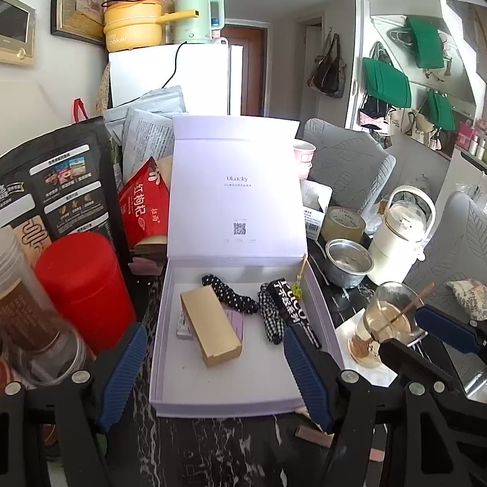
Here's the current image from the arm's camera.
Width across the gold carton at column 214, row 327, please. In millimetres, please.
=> roughly 47mm
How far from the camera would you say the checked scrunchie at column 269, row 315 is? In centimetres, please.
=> Roughly 34.4cm.
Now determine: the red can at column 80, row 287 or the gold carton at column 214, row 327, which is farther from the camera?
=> The gold carton is farther.
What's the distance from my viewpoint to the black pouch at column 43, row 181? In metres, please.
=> The camera is 0.250m from the black pouch at column 43, row 181.
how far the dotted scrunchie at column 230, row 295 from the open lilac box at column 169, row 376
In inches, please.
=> My estimate is 5.8in.
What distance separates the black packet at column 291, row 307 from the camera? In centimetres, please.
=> It's 33.1cm away.
